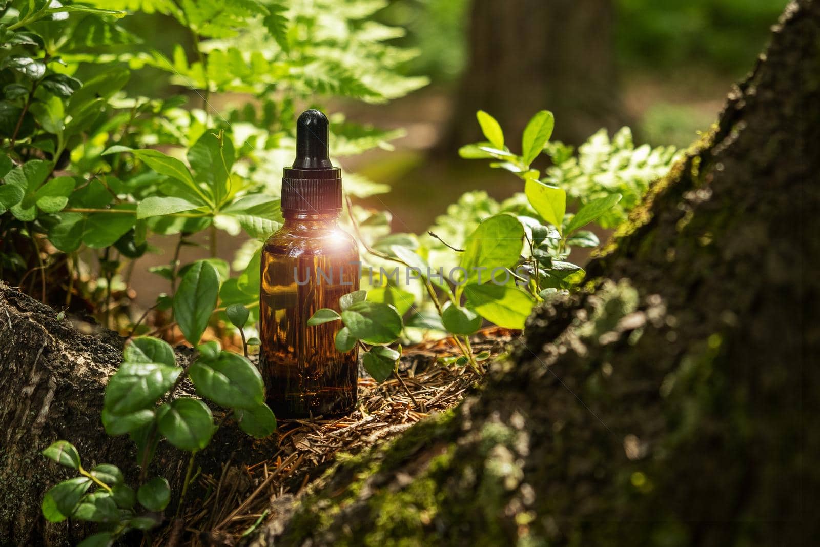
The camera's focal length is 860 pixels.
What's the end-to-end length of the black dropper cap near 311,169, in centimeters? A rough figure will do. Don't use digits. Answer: Three centimetres.
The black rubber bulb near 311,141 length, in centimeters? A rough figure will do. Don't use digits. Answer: Two centimetres.
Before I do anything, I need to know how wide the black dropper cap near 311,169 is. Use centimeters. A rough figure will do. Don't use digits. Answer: Two centimetres.
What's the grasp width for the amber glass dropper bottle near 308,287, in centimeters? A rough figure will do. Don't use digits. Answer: Three centimetres.
